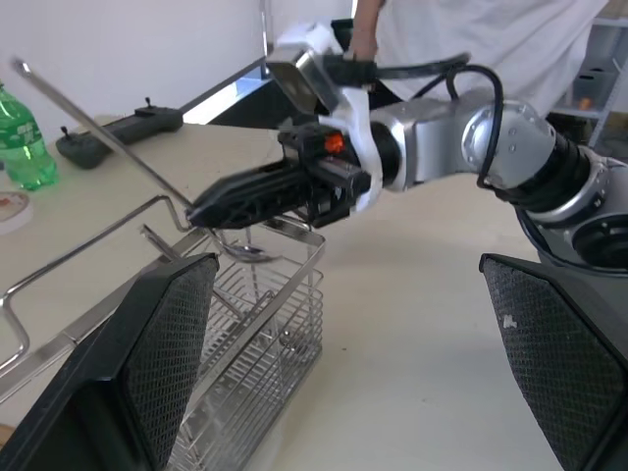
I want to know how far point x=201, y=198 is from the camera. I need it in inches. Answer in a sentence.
I'd estimate 8.4 inches.

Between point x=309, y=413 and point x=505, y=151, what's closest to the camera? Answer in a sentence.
That's point x=505, y=151.

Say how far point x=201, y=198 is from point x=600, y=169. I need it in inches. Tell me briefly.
Best guess: 10.5 inches.

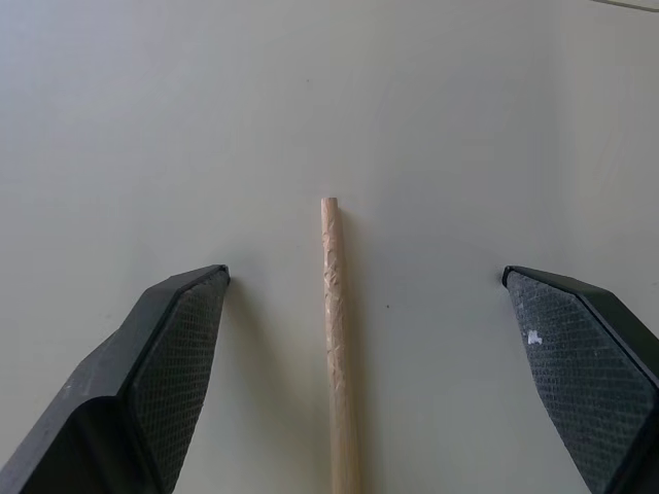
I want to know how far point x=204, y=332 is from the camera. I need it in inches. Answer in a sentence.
I'd estimate 3.3 inches.

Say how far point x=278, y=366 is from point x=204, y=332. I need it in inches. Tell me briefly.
Best guess: 0.9 inches.

